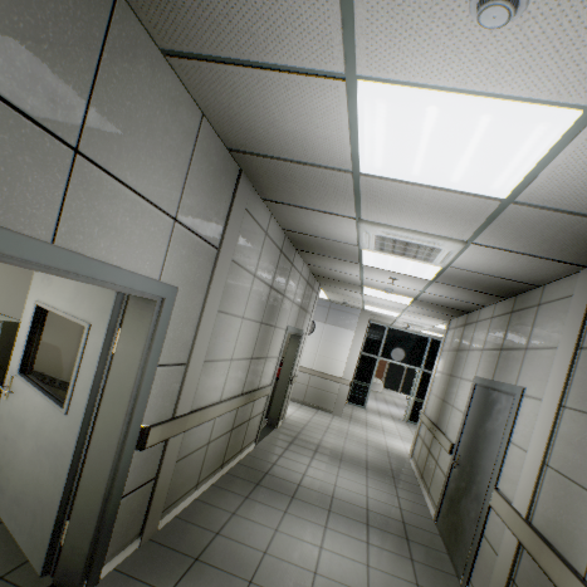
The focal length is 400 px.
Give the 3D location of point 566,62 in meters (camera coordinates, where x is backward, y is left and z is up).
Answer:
(-1.56, -0.97, 0.81)

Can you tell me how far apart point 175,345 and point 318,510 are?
10.5 feet

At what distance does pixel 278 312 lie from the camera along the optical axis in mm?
6044

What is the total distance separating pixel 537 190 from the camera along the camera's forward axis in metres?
2.49

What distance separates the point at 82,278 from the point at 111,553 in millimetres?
2215

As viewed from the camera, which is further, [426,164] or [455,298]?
[455,298]

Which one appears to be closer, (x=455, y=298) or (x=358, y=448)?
(x=455, y=298)

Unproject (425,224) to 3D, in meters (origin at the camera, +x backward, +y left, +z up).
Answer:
(-3.55, -1.12, 0.57)

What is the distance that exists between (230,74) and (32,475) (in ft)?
10.0

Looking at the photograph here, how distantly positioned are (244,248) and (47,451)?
2402mm

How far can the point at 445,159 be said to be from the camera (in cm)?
242

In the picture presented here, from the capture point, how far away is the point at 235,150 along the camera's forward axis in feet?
10.3

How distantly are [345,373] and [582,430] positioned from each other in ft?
30.7

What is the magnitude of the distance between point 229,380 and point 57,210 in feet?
10.2

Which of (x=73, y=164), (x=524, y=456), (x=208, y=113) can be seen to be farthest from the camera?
(x=524, y=456)

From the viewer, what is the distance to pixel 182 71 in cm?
227

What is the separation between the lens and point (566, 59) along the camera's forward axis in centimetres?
155

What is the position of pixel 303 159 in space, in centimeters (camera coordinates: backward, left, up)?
(-294, -6, 92)

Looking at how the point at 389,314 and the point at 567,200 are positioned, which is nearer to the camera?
the point at 567,200

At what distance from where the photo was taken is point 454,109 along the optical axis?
1981mm

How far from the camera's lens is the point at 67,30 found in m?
1.62

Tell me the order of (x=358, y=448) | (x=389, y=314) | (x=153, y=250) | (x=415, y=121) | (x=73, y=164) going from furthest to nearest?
(x=389, y=314), (x=358, y=448), (x=153, y=250), (x=415, y=121), (x=73, y=164)

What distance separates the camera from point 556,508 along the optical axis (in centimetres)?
284
